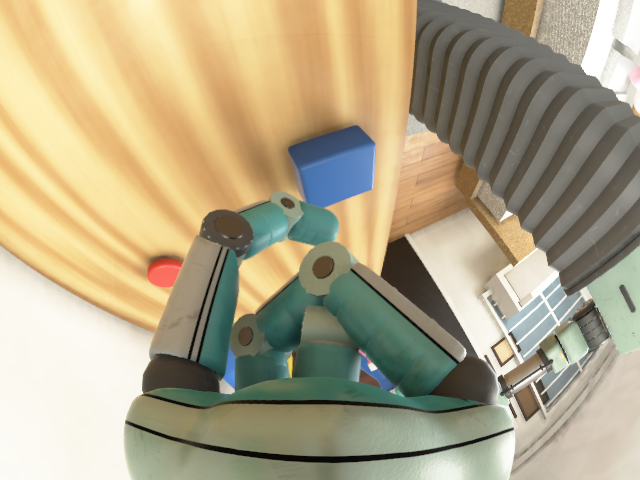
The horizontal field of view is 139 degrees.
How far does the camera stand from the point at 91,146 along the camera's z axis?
0.14 metres

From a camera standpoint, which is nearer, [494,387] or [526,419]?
[494,387]

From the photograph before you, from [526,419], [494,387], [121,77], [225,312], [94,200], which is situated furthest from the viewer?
[526,419]

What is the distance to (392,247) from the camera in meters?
2.57

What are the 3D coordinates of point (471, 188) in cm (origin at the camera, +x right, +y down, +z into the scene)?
(127.8, -43.4, 193.9)

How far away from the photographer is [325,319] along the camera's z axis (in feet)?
0.23

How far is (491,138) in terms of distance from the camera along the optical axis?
390mm

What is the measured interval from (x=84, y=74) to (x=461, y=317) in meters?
2.63

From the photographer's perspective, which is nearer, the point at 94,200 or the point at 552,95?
the point at 94,200

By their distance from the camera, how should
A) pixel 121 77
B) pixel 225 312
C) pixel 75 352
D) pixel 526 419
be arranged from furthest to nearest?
pixel 526 419 > pixel 75 352 > pixel 121 77 > pixel 225 312

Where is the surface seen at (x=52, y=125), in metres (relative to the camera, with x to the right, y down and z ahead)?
(-0.190, -0.081, 0.104)

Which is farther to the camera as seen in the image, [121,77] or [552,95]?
[552,95]

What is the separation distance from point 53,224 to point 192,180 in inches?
6.06

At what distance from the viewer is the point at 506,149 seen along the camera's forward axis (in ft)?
1.21

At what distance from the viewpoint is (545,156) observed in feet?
0.96

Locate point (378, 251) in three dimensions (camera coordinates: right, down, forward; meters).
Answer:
(0.106, 0.021, 0.467)

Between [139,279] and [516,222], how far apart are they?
249.0cm

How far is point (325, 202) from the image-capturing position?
242 mm

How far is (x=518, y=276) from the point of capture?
195.4 cm

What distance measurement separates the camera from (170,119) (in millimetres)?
155

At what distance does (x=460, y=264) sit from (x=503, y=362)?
109.7 cm

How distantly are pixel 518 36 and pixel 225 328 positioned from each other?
738 mm

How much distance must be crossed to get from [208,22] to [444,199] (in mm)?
2636
